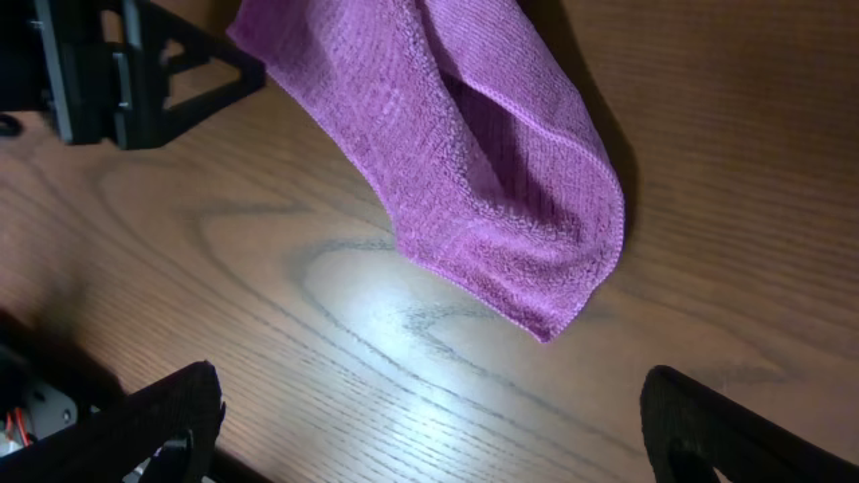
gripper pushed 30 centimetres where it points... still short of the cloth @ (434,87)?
no

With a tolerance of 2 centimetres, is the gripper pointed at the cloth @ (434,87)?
no

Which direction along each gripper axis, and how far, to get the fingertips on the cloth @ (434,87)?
right 0.3 centimetres, up 5.1 centimetres and forward 14.4 centimetres

